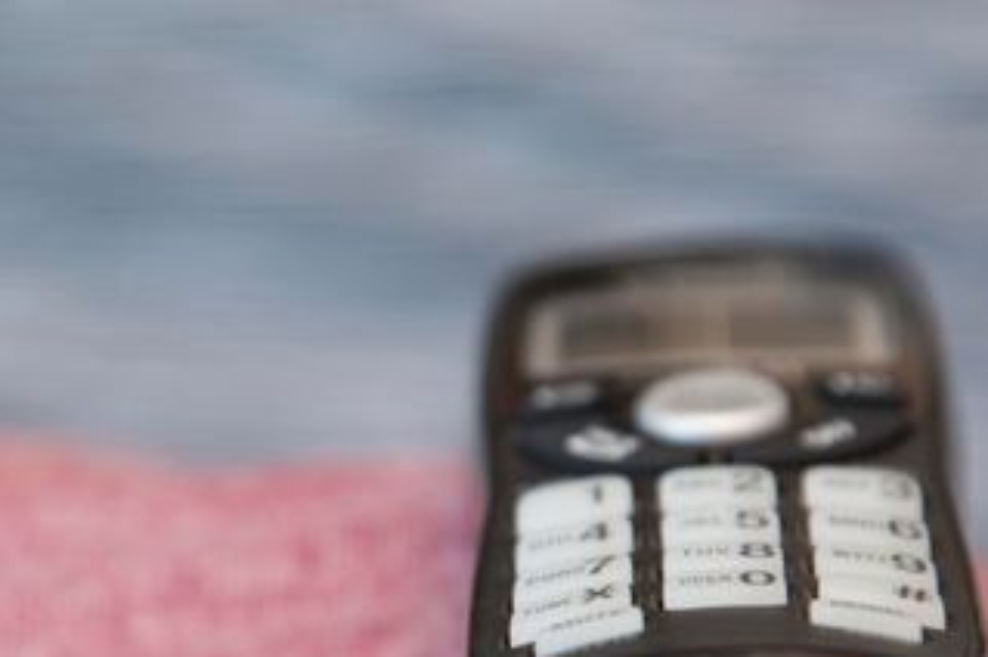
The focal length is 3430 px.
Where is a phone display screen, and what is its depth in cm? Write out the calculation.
Pixel: (707, 323)
Edge pixels: (528, 333), (887, 317)
Apparent span = √((887 - 528)² + (333 - 317)²) = 359 px
Actual span ≈ 4.2 cm
Distance = focal length · actual span / apparent span = 3430 · 4.2 / 359 = 40.1 cm
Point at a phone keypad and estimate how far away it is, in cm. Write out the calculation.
Pixel: (723, 553)
Edge pixels: (515, 562), (930, 546)
Apparent span = √((930 - 515)² + (562 - 546)²) = 415 px
Actual span ≈ 4.0 cm
Distance = focal length · actual span / apparent span = 3430 · 4.0 / 415 = 33.1 cm
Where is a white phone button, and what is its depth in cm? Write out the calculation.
Pixel: (713, 407)
Edge pixels: (633, 410), (788, 404)
Apparent span = √((788 - 633)² + (410 - 404)²) = 155 px
Actual span ≈ 1.6 cm
Distance = focal length · actual span / apparent span = 3430 · 1.6 / 155 = 35.4 cm
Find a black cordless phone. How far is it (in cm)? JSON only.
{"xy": [726, 627], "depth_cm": 30.8}
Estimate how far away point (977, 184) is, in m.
0.53
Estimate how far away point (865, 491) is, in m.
0.34
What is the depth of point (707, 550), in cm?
32.5
